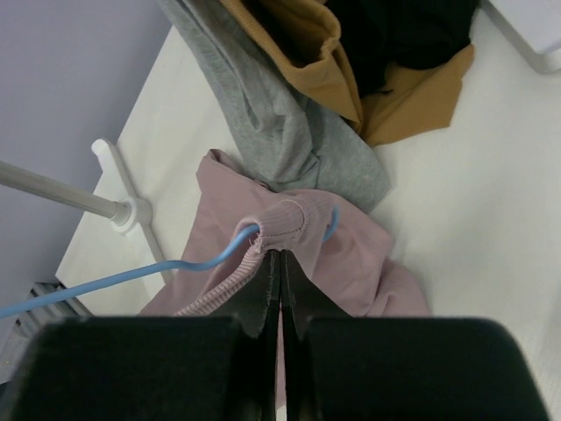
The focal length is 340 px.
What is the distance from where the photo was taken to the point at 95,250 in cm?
55.0

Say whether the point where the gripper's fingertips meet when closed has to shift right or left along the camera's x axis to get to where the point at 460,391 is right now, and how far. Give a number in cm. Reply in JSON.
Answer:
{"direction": "right", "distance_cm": 1.8}

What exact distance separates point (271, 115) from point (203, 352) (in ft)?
0.835

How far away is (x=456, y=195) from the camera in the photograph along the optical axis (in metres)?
0.298

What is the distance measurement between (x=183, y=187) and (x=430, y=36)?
0.347 meters

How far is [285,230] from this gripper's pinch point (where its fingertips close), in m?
0.015

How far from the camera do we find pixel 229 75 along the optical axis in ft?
1.022

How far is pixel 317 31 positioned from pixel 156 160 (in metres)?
0.382

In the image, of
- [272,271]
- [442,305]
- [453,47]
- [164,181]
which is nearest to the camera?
[272,271]

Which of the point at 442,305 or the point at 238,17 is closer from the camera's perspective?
the point at 238,17

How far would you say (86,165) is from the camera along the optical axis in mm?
623

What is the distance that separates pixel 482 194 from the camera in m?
0.288

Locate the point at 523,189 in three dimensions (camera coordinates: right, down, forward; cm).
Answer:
(19.3, -2.0, 27.4)

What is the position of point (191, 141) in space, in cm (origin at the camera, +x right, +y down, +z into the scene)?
(-13.5, -10.6, 50.2)

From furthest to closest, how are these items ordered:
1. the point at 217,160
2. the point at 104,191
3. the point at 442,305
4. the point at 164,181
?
the point at 104,191 → the point at 164,181 → the point at 217,160 → the point at 442,305

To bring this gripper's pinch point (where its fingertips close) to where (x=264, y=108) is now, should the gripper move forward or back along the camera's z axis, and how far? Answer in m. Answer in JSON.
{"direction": "forward", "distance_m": 0.112}

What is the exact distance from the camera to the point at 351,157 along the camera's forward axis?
0.320 m

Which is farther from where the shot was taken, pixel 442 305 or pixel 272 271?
pixel 442 305

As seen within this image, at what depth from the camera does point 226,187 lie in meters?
0.389

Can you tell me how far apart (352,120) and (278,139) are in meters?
0.072

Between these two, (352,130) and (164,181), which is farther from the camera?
(164,181)

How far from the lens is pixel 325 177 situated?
0.340m

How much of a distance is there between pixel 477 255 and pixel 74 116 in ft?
2.082

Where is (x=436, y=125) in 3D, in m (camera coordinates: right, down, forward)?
(0.144, -0.083, 0.321)

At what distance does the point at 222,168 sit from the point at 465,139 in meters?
0.251

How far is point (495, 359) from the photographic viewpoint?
0.032m

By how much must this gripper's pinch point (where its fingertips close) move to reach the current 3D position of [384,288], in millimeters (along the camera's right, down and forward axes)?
(86, 43, 139)
